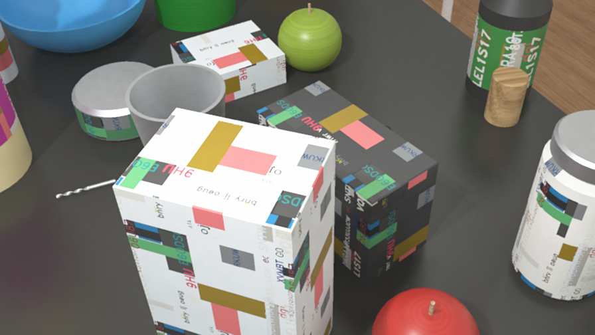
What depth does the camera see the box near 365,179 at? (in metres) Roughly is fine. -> 0.42 metres
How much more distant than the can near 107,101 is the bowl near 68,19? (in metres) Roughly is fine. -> 0.17 metres
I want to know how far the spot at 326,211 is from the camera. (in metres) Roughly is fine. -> 0.34 metres
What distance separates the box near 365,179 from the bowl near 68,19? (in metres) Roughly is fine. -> 0.48 metres
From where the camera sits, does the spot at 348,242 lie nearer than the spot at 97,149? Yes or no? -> yes
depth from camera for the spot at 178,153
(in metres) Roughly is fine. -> 0.32 metres
